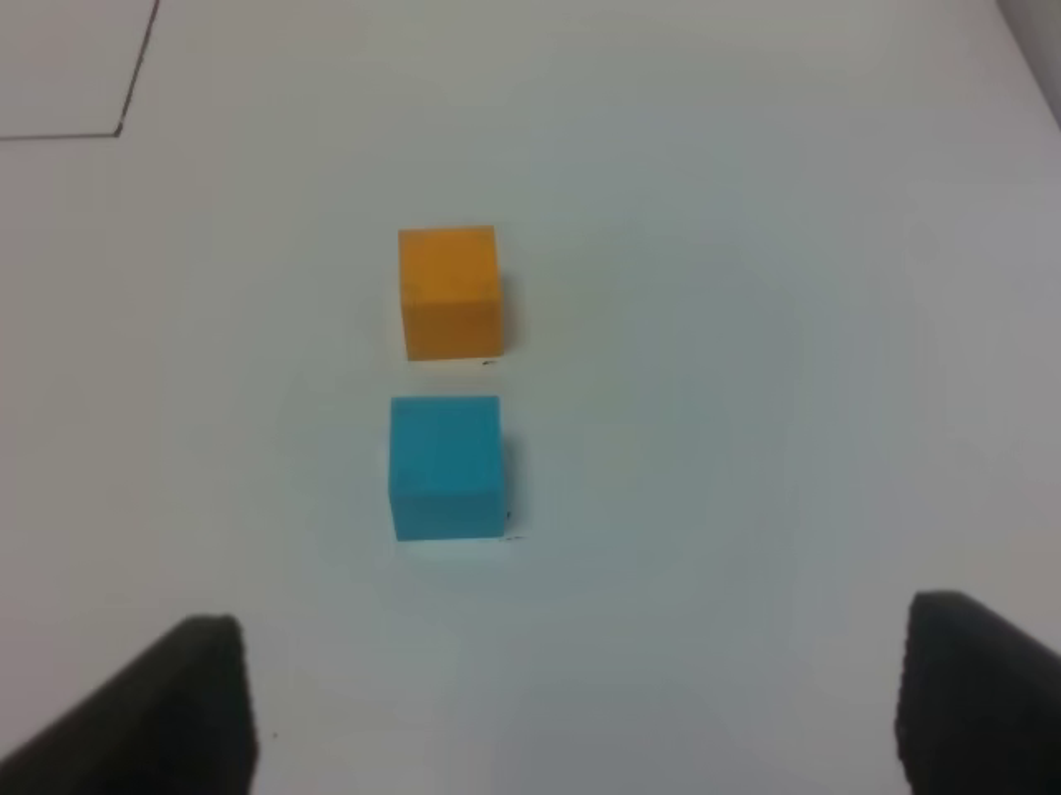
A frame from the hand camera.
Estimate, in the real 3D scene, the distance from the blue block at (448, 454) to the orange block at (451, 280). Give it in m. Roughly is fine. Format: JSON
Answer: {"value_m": 0.08}
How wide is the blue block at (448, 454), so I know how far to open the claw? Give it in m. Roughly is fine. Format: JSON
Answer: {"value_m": 0.04}
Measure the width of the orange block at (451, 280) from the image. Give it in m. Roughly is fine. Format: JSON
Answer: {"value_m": 0.04}
